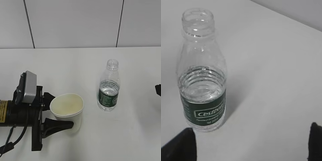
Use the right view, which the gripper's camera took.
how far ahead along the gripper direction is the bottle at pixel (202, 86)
In the gripper's forward direction, the gap from the tips to the bottle at pixel (202, 86) measures 0.122 meters.
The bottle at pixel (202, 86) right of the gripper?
no
